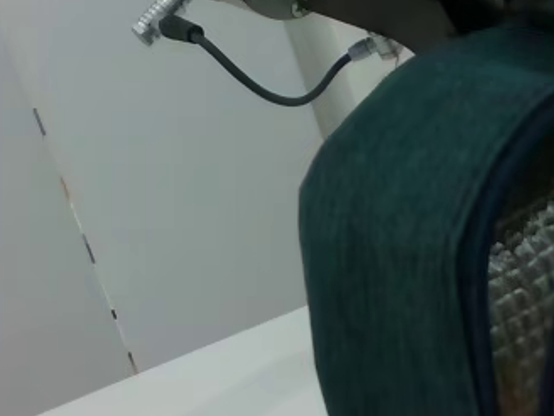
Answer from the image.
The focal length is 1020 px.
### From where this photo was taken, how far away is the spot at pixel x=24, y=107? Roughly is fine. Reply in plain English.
Roughly 1.4 m from the viewpoint.

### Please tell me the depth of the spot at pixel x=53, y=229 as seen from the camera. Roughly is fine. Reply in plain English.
About 1.5 m.

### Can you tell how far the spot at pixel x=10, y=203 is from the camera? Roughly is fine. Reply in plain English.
I'd say 1.4 m.

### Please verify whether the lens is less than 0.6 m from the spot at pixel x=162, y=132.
Nope.

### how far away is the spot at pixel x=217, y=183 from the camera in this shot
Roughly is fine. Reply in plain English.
About 1.4 m from the camera.

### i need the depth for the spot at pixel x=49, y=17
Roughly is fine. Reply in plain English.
About 1.4 m.

